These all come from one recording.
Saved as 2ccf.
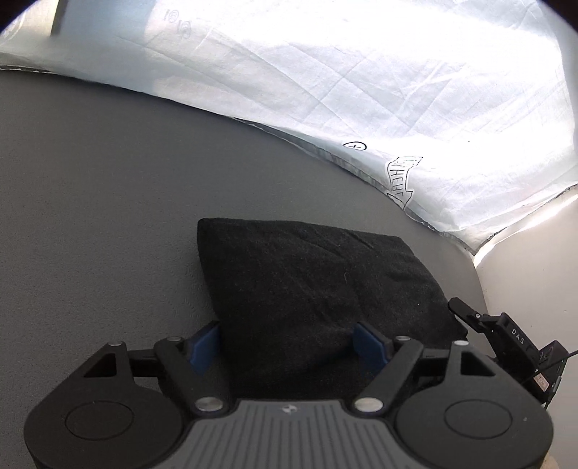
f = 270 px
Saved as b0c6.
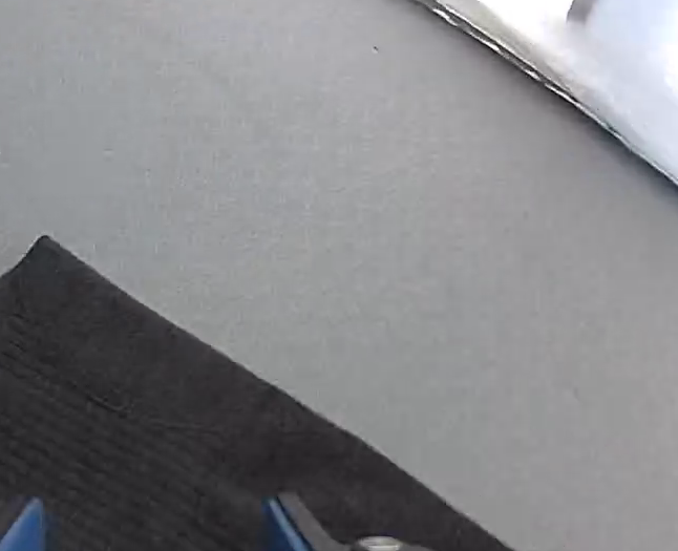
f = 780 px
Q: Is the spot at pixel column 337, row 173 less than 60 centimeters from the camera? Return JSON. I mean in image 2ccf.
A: {"estimate": true}
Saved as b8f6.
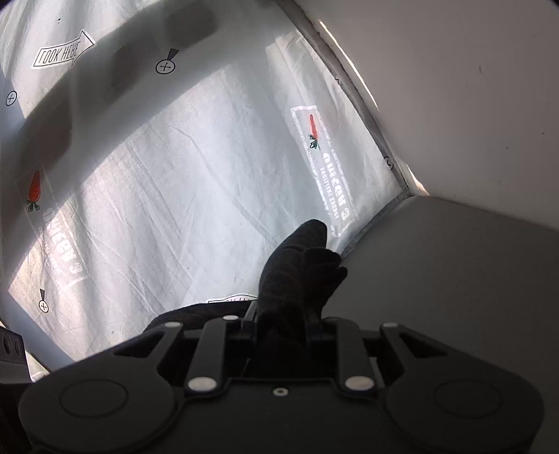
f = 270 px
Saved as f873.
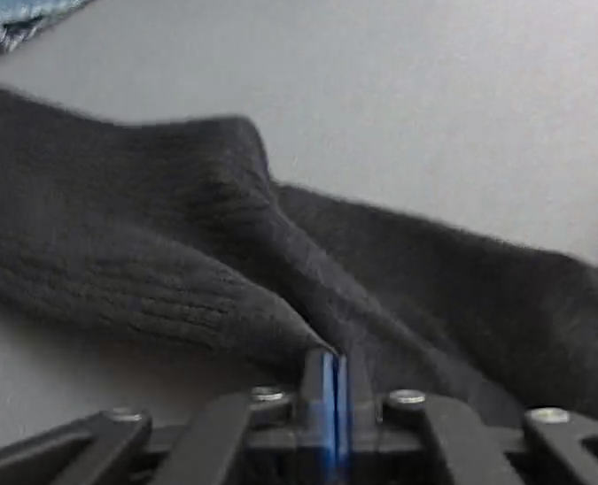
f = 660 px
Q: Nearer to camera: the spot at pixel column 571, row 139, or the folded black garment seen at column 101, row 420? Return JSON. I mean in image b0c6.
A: {"estimate": "folded black garment seen at column 101, row 420"}
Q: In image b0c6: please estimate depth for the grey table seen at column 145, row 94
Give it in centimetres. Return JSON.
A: {"estimate_cm": 31.7}
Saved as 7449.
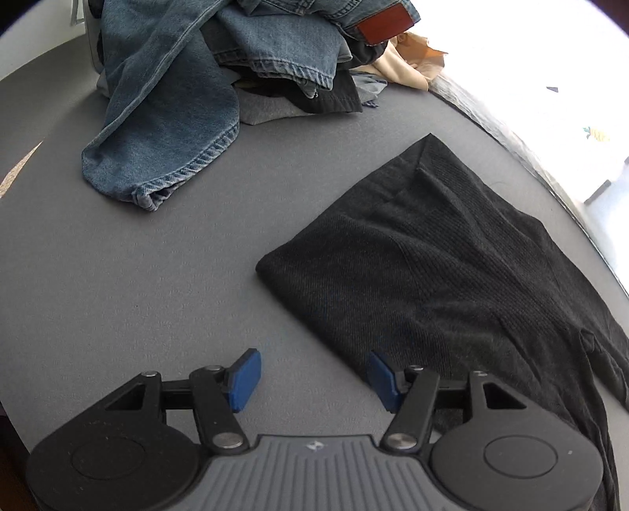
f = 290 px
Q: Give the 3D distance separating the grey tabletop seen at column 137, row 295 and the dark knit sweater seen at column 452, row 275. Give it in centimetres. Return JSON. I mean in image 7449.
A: {"estimate_cm": 24.3}
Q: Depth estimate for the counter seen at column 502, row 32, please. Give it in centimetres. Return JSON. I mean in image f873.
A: {"estimate_cm": 33.1}
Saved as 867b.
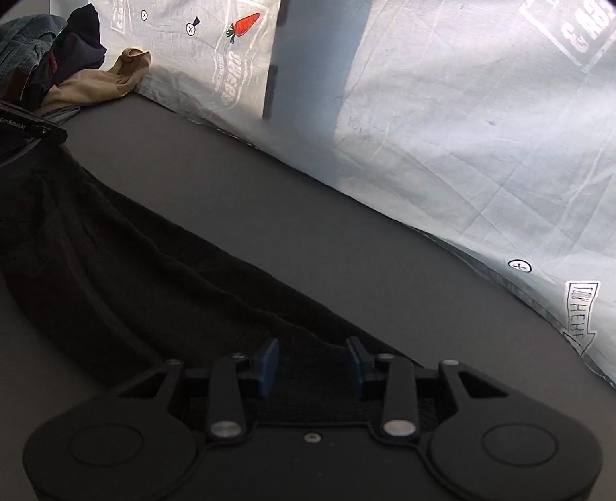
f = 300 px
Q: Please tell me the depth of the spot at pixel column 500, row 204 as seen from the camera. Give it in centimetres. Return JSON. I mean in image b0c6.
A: {"estimate_cm": 29.9}
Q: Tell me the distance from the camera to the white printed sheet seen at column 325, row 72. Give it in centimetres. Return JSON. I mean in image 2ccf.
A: {"estimate_cm": 21.2}
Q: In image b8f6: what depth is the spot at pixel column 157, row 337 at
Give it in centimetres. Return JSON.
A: {"estimate_cm": 7.9}
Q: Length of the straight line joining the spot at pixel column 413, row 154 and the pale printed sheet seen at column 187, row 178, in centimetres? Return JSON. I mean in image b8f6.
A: {"estimate_cm": 38.2}
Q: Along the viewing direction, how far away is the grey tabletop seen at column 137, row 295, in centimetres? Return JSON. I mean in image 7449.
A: {"estimate_cm": 17.6}
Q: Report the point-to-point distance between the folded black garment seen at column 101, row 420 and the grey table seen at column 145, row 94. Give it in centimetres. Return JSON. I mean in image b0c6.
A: {"estimate_cm": 15.6}
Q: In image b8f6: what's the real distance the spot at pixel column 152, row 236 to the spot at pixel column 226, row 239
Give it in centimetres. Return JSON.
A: {"estimate_cm": 12.7}
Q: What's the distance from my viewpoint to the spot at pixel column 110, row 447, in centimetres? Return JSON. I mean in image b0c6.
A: {"estimate_cm": 21.3}
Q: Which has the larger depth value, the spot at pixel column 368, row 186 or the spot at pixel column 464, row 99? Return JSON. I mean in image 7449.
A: {"estimate": "spot at pixel column 464, row 99"}
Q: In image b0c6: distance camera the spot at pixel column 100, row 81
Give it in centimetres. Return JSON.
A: {"estimate_cm": 32.0}
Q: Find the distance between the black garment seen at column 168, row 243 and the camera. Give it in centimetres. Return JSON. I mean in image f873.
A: {"estimate_cm": 21.4}
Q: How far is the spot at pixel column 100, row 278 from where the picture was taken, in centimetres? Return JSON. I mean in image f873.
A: {"estimate_cm": 21.8}
